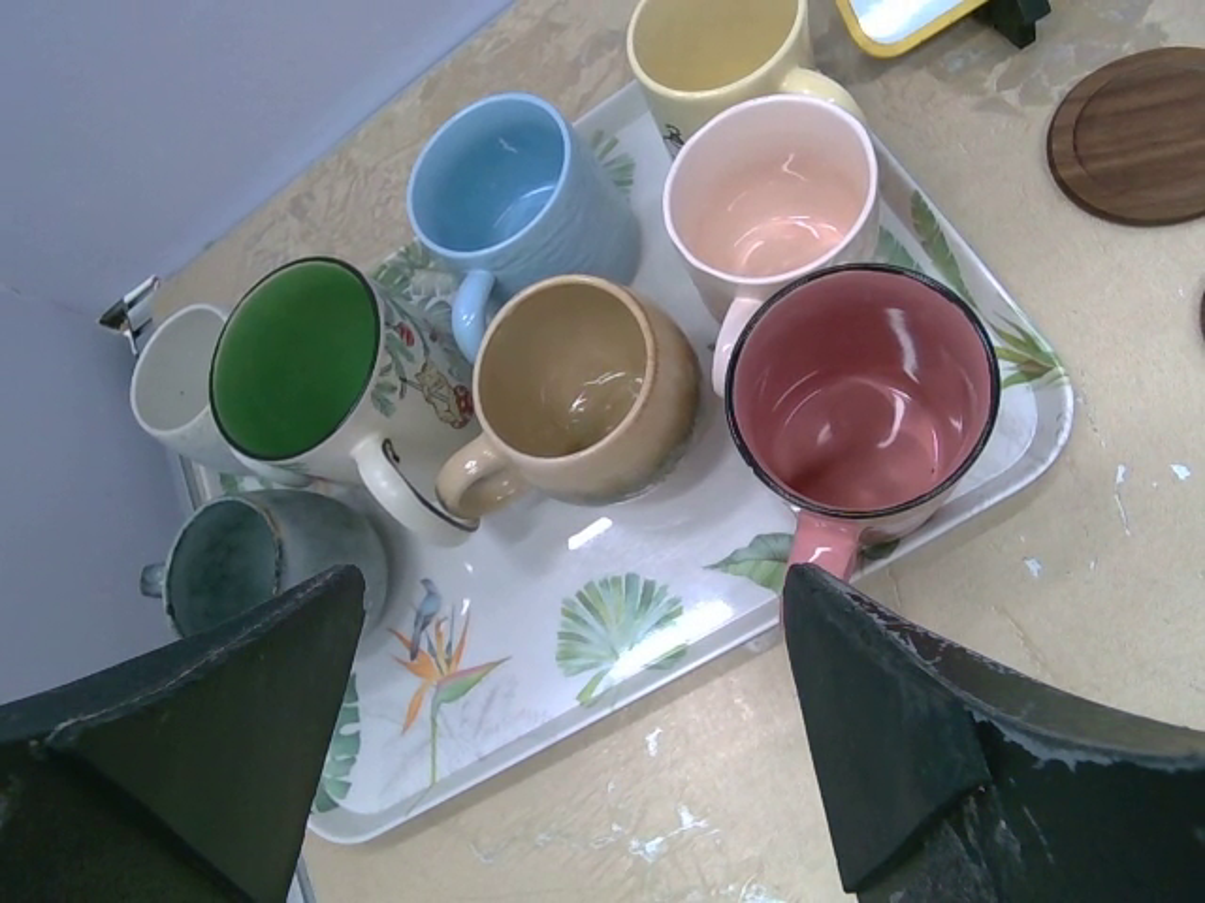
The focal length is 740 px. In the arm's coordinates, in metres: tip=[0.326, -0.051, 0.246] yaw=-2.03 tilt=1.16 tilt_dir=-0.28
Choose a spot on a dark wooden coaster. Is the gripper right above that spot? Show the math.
Dark wooden coaster: pixel (1126, 130)
Going straight down, the gripper lands at: (758, 635)
Gap right in the image ≈ 0.186 m
Gap up in the image ≈ 0.227 m
Image right, in the arm's axes = (cos(yaw), sin(yaw)) = (cos(-2.03), sin(-2.03)) = (-0.443, -0.896)
Image up, in the arm's axes = (-sin(yaw), cos(yaw)) = (0.896, -0.443)
Move = gap right × image right + gap up × image up = 0.186 × (-0.443, -0.896) + 0.227 × (0.896, -0.443) = (0.121, -0.267) m
New position = tip + move = (0.326, -0.051) + (0.121, -0.267) = (0.447, -0.318) m
Distance to move = √(0.121² + (-0.267)²) = 0.293 m
Lined up (within 0.02 m)? 0.293 ≥ 0.02, so no
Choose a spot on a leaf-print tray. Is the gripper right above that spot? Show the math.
Leaf-print tray: pixel (571, 610)
Going straight down, the gripper lands at: (758, 635)
Gap right in the image ≈ -0.098 m
Gap up in the image ≈ 0.014 m
Image right, in the arm's axes = (cos(yaw), sin(yaw)) = (cos(-2.03), sin(-2.03)) = (-0.443, -0.896)
Image up, in the arm's axes = (-sin(yaw), cos(yaw)) = (0.896, -0.443)
Move = gap right × image right + gap up × image up = -0.098 × (-0.443, -0.896) + 0.014 × (0.896, -0.443) = (0.056, 0.082) m
New position = tip + move = (0.326, -0.051) + (0.056, 0.082) = (0.382, 0.031) m
Distance to move = √(0.056² + 0.082²) = 0.099 m
Lined up (within 0.02 m)? 0.099 ≥ 0.02, so no
